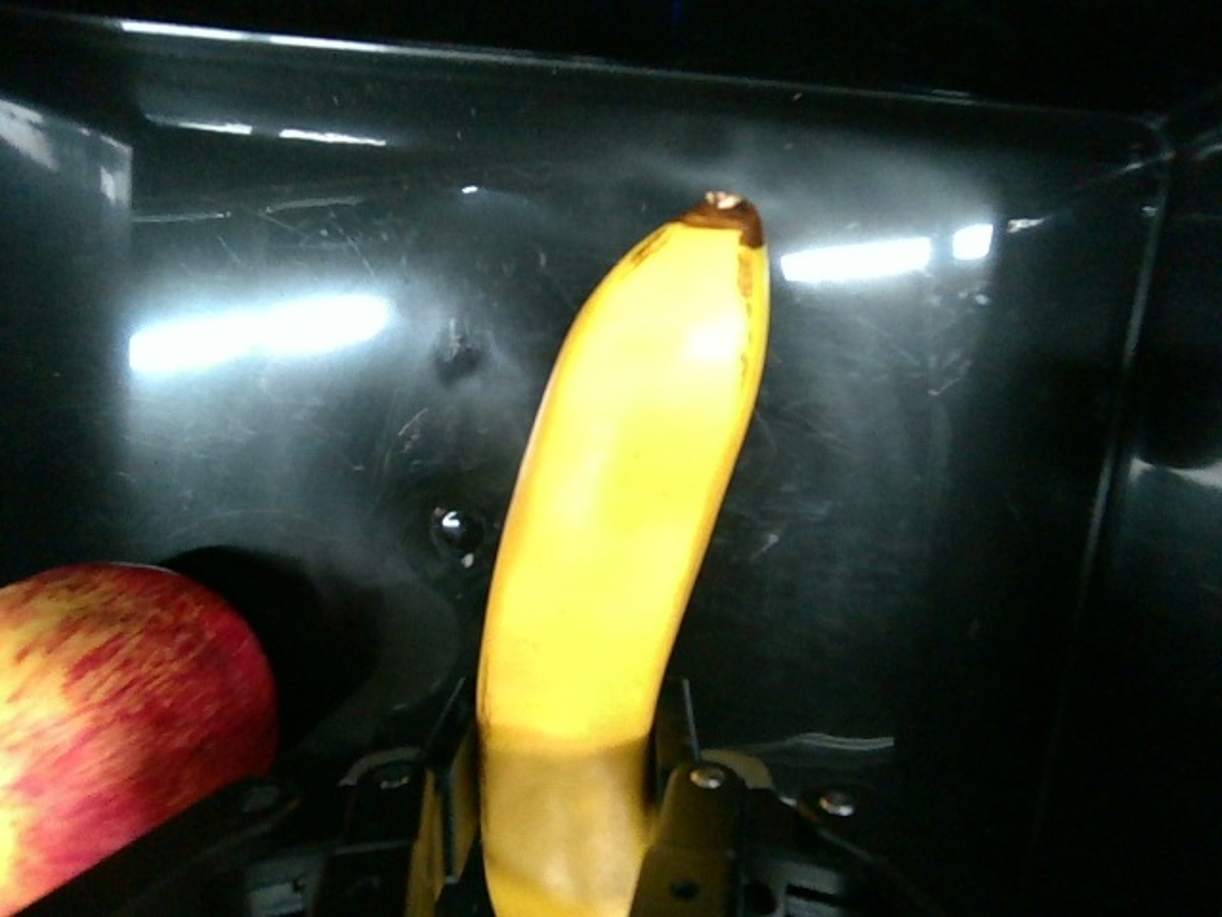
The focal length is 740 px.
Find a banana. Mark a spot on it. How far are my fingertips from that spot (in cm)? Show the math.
Where the fingertips would meet: pixel (570, 746), depth ≈ 16.4 cm
Banana: pixel (623, 575), depth ≈ 12.4 cm
Ahead = object depth - fingertip depth = 12.4 - 16.4 = -4.0 cm
Right of the fingertips ≈ 1.1 cm
Down from the fingertips ≈ -4.4 cm
Straight-line distance = sqrt(ahead^2 + right^2 + down^2) = sqrt((-4.0)^2 + 1.1^2 + (-4.4)^2) = 6.0 cm
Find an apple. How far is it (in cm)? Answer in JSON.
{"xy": [115, 726], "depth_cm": 12.6}
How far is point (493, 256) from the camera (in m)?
0.168
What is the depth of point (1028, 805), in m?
0.179
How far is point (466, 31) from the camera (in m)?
0.159
